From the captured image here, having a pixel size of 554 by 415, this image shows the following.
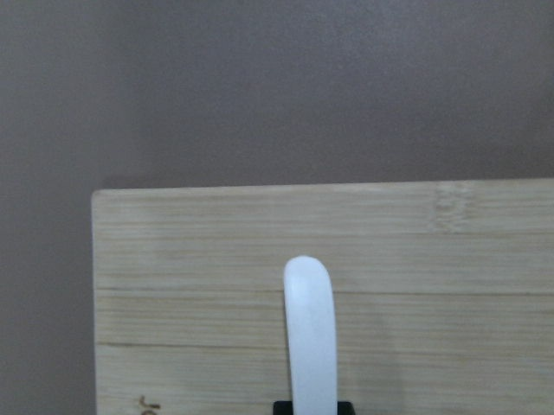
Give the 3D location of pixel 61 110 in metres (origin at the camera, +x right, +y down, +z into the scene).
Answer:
(-0.099, -0.044, 0.182)

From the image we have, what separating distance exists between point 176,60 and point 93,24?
0.139 ft

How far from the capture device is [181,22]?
6.88 inches

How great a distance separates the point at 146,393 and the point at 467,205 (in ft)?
0.49

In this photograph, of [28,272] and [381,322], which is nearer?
[381,322]

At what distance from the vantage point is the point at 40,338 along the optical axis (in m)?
0.18

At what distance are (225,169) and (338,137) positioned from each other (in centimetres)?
5.0

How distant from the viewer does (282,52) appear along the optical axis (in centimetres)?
17.0

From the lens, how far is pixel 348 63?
0.17 meters

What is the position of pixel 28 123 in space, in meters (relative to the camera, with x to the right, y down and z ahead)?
(-0.115, -0.038, 0.184)

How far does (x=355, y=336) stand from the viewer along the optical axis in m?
0.15

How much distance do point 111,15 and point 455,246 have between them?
0.576 ft

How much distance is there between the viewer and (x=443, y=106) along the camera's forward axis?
16.2 centimetres

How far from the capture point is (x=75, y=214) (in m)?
0.18

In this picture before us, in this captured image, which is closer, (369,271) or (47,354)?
(369,271)

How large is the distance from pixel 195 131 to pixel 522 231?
0.14 metres

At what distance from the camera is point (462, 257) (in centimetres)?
14.9

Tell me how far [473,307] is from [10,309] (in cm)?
20.2

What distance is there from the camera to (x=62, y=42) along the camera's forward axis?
18.2 cm

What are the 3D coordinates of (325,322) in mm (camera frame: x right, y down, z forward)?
(16, 41, 140)

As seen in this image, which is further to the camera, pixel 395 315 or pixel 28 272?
pixel 28 272
